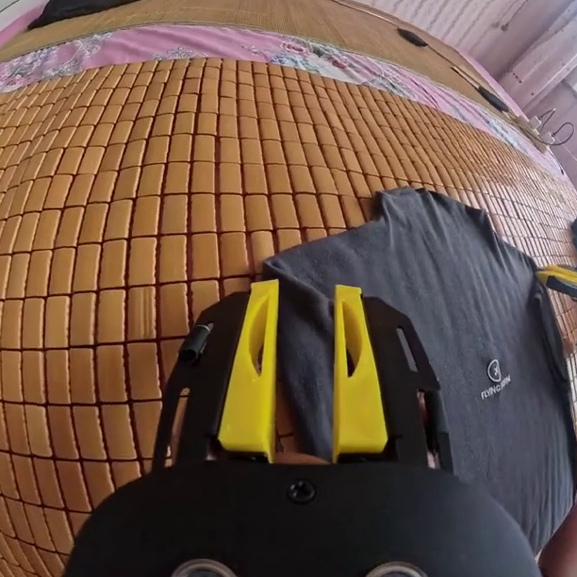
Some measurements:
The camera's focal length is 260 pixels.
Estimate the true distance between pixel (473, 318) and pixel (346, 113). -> Somewhere around 34.9 centimetres.
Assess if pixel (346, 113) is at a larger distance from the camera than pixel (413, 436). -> yes
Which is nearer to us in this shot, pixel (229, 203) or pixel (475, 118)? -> Should be pixel (229, 203).
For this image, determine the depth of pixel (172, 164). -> I'd say 24.4 centimetres.
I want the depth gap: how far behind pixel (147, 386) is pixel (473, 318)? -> Close to 9.7 centimetres.
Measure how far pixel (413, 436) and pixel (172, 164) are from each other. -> That's roughly 29.3 centimetres.
